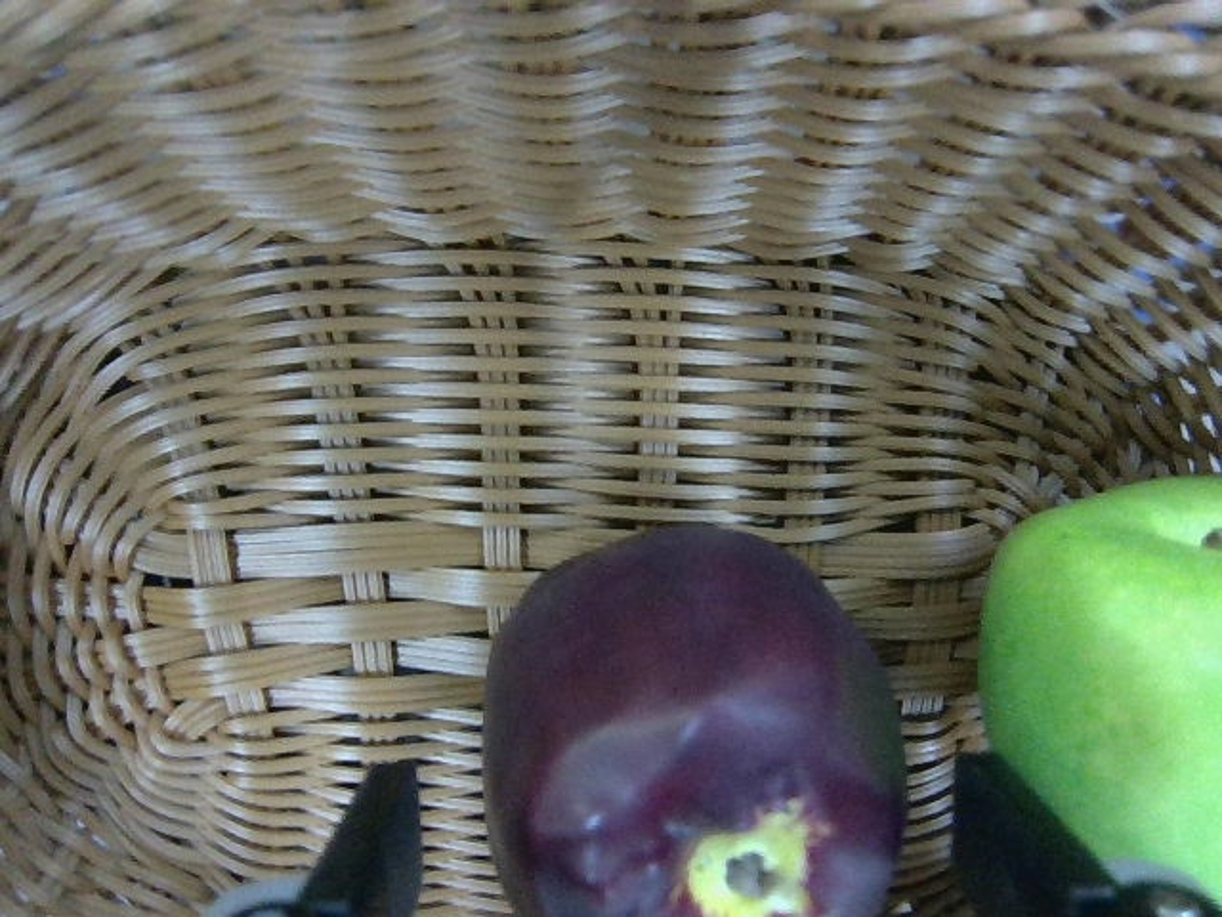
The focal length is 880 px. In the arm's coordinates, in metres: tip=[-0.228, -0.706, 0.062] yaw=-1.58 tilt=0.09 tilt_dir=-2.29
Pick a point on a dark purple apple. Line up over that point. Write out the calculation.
Dark purple apple: pixel (688, 726)
Where the gripper would land: (682, 784)
Error right in the image ~ -0.002 m
Error up in the image ~ 0.024 m
Image right, in the arm's axes = (cos(yaw), sin(yaw)) = (cos(-1.58), sin(-1.58)) = (-0.009, -1.000)
Image up, in the arm's axes = (-sin(yaw), cos(yaw)) = (1.000, -0.009)
Move = error right * image right + error up * image up = -0.002 * (-0.009, -1.000) + 0.024 * (1.000, -0.009) = (0.024, 0.002) m
New position = tip + move = (-0.228, -0.706) + (0.024, 0.002) = (-0.204, -0.704) m
Length of the move = sqrt(0.024**2 + 0.002**2) = 0.024 m
Lined up before the move (within 0.02 m)? 0.024 >= 0.02, so no
